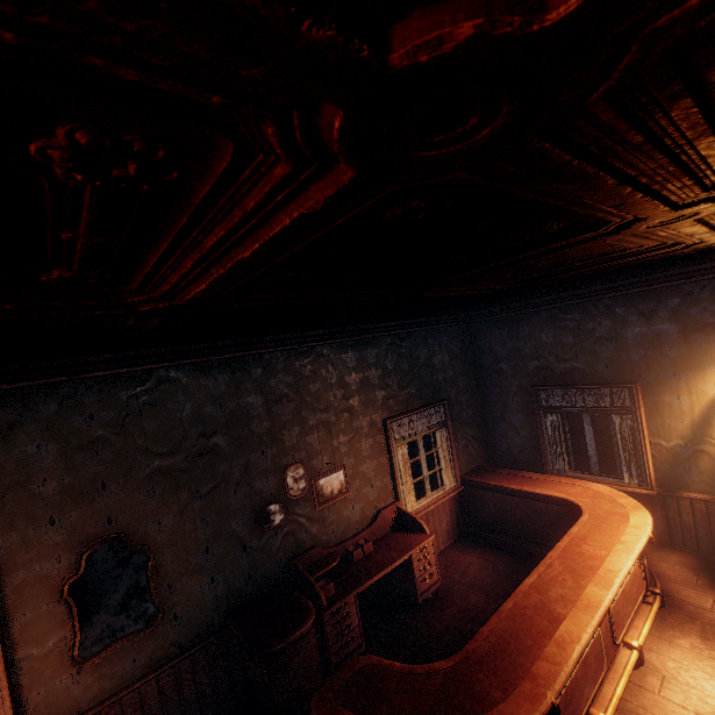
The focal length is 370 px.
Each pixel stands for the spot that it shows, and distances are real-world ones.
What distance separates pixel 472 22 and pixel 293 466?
188 inches

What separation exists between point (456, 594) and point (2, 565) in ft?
16.6

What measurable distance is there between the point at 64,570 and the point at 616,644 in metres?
5.19

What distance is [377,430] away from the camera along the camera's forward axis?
5.74m

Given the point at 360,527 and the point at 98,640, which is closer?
the point at 98,640

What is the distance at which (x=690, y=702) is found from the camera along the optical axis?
3362 millimetres

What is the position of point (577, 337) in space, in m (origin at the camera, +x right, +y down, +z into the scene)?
(3.55, -0.31, 6.03)

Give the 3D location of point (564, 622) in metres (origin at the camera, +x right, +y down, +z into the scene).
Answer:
(1.79, 2.29, 3.24)

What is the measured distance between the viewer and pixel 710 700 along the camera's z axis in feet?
11.0

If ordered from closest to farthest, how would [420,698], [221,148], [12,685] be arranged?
[221,148] → [420,698] → [12,685]

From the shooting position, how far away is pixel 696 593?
14.9 feet

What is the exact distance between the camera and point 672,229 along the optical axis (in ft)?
6.43

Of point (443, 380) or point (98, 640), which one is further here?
point (443, 380)

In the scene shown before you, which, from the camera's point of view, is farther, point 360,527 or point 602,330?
point 602,330

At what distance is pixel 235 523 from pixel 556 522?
4.62 meters

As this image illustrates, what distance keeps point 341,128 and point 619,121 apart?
1.81 ft

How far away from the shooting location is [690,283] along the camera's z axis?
16.1 feet

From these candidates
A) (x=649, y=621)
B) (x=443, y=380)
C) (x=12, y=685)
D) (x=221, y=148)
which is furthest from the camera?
(x=443, y=380)

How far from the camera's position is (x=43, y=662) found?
124 inches

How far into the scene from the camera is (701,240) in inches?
99.7

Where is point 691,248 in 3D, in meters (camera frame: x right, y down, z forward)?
(2.58, -0.84, 2.88)

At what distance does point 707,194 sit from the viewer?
1.37 m

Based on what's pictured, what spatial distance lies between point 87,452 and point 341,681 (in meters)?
2.97
